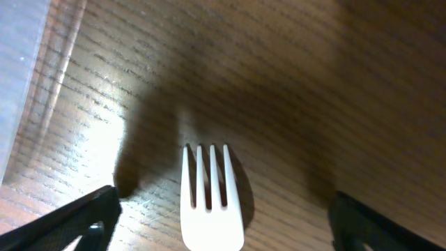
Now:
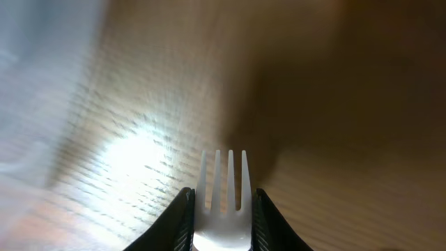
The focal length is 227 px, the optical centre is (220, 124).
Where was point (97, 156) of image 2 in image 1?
[72, 146]
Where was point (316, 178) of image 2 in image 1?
[360, 192]
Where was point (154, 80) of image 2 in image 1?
[153, 45]
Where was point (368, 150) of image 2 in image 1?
[438, 160]
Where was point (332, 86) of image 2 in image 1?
[407, 69]
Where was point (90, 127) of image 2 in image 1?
[62, 106]
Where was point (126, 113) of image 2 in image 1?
[112, 91]
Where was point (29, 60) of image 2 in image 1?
out of view
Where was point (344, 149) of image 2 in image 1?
[405, 157]
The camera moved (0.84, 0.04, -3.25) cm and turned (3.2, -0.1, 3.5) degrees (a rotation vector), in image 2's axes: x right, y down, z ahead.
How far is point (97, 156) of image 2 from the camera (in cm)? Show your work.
In image 1: (72, 146)
Lens distortion: small
Corrected for the turn = (72, 146) rotated by (-3.2, 0.1, -3.5) degrees = (73, 168)
Disparity in x = 73 - 97 = -24 px
Pixels from centre = 73 - 220 = -147 px
Depth = (focal length * move right - pixels from centre * move ahead) / disparity = (227 * 0.84 - (-147) * (-3.25)) / (-24) = (190.68 - 477.75) / (-24) = -287.07 / (-24) = 12.0 cm
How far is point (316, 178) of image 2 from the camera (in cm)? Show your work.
In image 1: (360, 192)
Lens distortion: small
Corrected for the turn = (360, 192) rotated by (-3.2, 0.1, -3.5) degrees = (367, 197)
Disparity in x = 367 - 316 = 51 px
Pixels from centre = 367 - 220 = 147 px
Depth = (focal length * move right - pixels from centre * move ahead) / disparity = (227 * 0.84 - 147 * (-3.25)) / 51 = (190.68 - (-477.75)) / 51 = 668.43 / 51 = 13.1 cm
